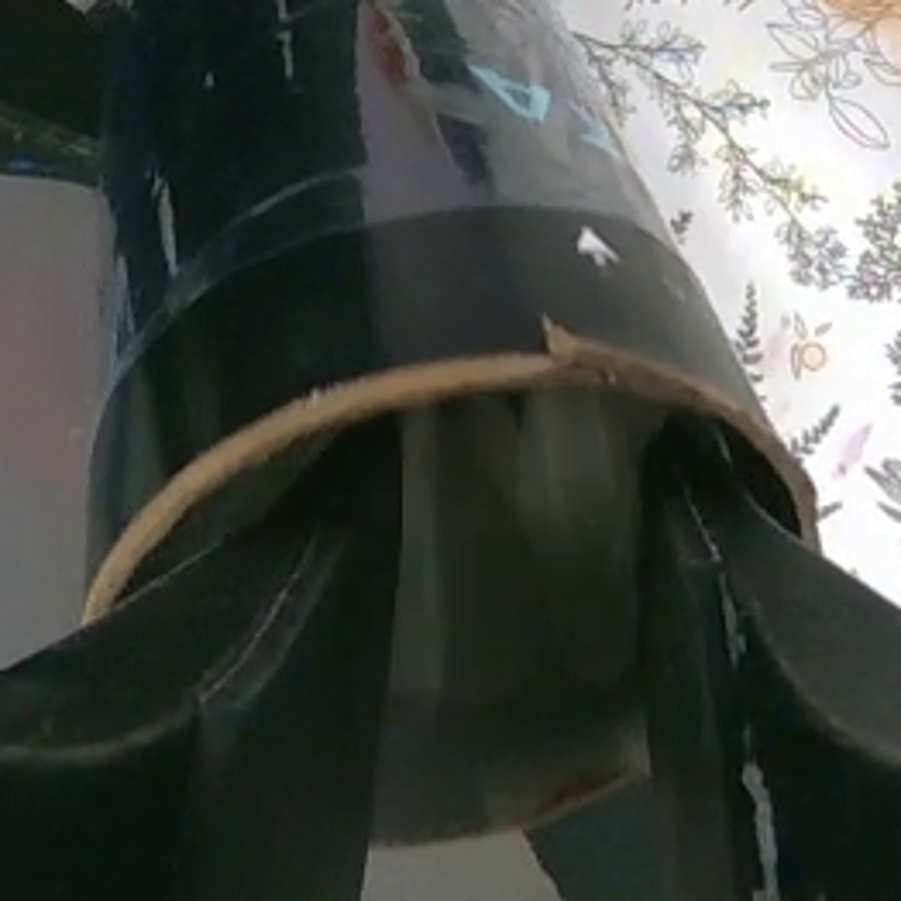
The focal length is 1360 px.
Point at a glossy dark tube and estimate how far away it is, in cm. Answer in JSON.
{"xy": [369, 180], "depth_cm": 11.8}
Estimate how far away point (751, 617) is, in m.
0.089
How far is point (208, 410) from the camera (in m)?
0.105
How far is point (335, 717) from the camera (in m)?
0.108
